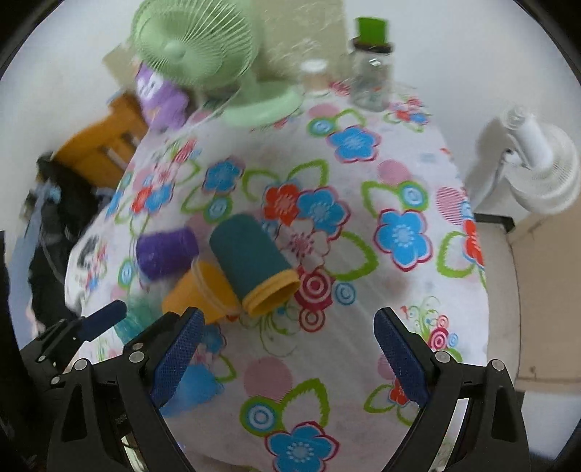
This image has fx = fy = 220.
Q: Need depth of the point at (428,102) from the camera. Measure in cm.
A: 41.0
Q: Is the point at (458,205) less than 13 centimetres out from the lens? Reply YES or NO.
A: NO
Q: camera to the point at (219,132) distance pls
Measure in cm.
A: 39.8
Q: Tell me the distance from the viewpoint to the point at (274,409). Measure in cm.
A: 21.0
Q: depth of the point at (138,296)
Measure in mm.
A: 297
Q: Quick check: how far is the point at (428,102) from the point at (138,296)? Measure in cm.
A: 77.3
